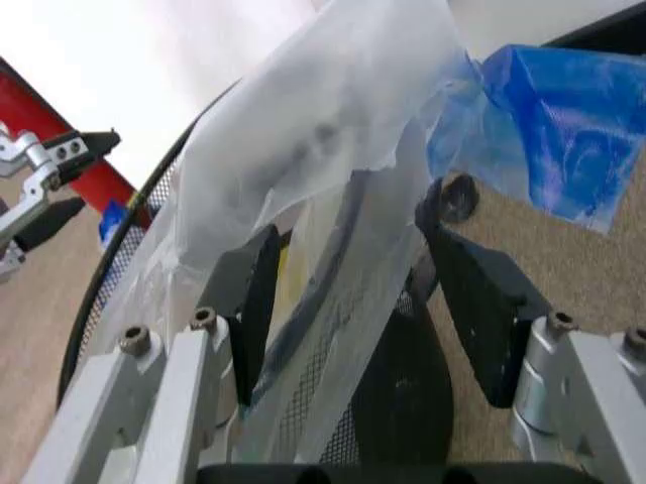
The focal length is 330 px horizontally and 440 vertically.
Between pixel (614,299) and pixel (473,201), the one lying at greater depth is pixel (473,201).
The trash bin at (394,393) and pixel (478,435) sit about 9 cm from each other.
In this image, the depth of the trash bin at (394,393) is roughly 37 cm.
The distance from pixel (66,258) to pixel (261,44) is 114 cm.
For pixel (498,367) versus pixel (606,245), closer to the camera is pixel (498,367).
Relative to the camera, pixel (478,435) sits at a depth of 32 cm.
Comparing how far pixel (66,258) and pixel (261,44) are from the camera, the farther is pixel (66,258).
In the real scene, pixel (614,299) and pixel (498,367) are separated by 31 cm, point to point.
